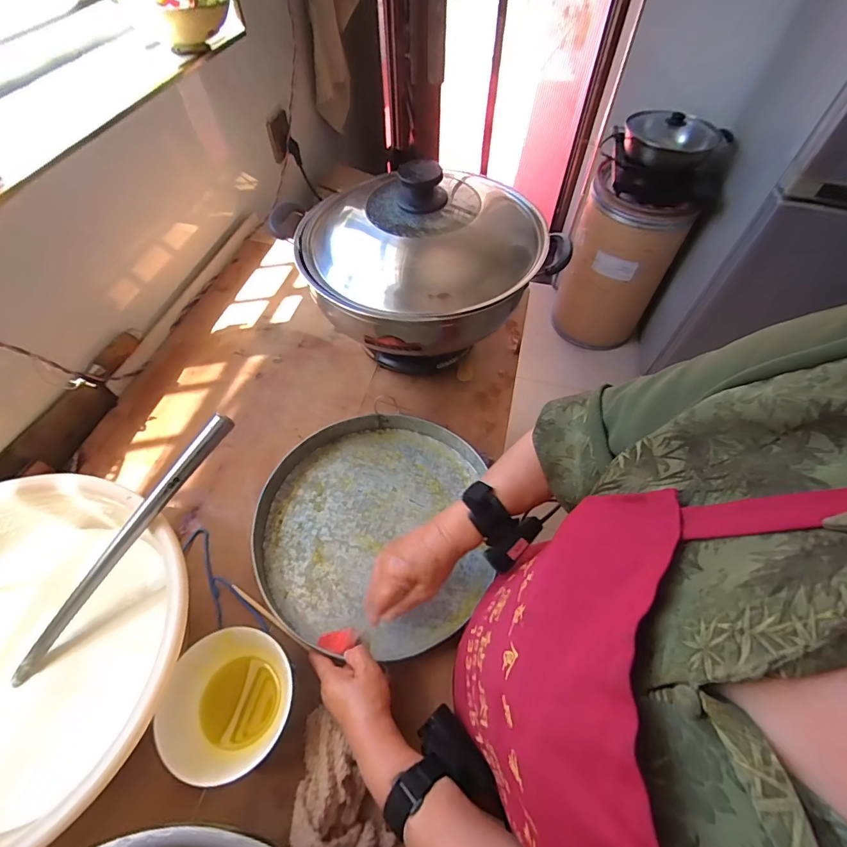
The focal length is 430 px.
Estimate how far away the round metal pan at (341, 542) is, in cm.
58.5
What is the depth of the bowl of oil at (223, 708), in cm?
44.8
